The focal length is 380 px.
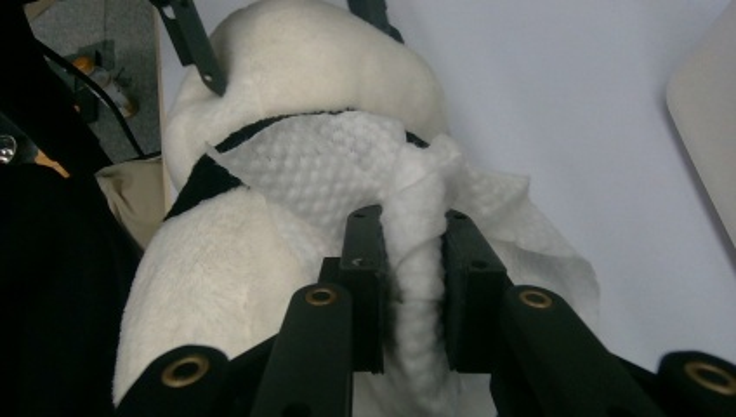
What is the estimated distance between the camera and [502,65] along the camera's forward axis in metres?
0.281

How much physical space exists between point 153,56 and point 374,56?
137.0 cm

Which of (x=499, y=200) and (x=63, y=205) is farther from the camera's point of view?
(x=63, y=205)

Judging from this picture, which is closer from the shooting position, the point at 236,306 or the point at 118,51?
the point at 236,306

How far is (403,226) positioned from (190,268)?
68mm

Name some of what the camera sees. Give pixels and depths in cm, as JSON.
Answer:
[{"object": "panda", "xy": [252, 252], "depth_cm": 11.8}, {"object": "twisted white wipe", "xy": [417, 261], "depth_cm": 8.7}]

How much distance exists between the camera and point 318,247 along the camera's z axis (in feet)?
0.386

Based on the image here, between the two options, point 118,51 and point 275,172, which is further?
point 118,51

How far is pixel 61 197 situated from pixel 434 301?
37.0 cm

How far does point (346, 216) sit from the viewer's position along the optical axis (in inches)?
4.71

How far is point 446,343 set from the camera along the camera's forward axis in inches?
3.28

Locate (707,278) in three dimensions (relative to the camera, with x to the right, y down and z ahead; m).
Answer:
(0.190, 0.039, 0.210)

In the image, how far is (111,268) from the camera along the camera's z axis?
0.311 m

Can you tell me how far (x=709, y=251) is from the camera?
216mm

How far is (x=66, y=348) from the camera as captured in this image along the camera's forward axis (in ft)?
0.890

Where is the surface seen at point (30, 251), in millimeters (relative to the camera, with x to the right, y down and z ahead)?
(-255, 32, 284)

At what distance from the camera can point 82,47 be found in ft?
4.225

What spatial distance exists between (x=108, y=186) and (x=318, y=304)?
388 mm
